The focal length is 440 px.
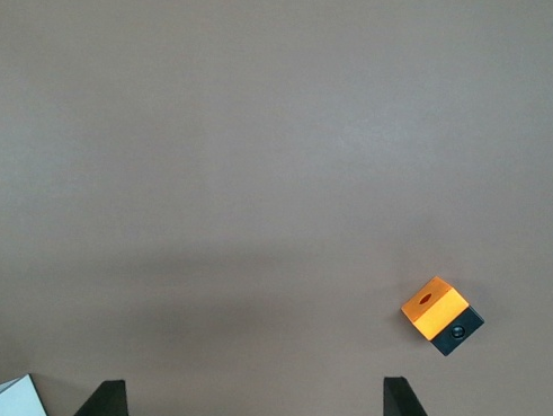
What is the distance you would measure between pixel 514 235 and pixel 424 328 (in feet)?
0.661

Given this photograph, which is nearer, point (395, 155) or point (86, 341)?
point (395, 155)

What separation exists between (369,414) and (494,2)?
62.5 cm

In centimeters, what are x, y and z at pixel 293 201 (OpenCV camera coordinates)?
(2.5, -0.9, 64.1)

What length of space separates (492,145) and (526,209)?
0.105 m

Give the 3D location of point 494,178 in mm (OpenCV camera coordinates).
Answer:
(315, -42, 622)

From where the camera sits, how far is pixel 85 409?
0.126 meters

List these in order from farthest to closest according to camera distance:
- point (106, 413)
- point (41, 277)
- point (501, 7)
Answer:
point (41, 277) → point (501, 7) → point (106, 413)

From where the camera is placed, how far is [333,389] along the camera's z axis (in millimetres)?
656

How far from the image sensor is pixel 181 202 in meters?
0.651

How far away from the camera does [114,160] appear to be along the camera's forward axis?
654 mm

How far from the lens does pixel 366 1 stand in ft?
2.025

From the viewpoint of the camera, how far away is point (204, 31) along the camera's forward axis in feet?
2.078

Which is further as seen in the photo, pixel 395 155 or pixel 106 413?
pixel 395 155

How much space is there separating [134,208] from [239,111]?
0.697 ft

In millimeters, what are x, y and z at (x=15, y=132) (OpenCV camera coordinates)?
(-391, -113, 660)

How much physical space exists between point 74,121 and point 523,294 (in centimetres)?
71.2

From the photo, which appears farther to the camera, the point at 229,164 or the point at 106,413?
the point at 229,164

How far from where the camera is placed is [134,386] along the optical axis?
0.673 m

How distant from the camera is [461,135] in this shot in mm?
621

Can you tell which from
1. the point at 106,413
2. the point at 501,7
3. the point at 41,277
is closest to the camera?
the point at 106,413

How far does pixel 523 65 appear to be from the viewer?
610mm

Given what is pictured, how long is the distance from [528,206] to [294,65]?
0.394 meters
